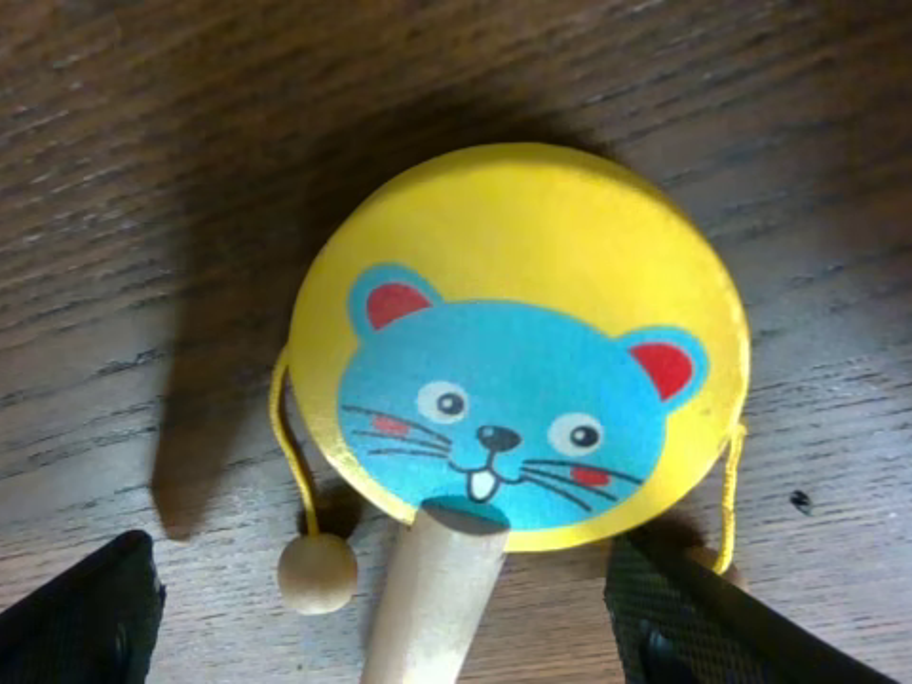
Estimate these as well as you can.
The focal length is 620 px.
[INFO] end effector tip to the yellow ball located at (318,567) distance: 1.0 cm
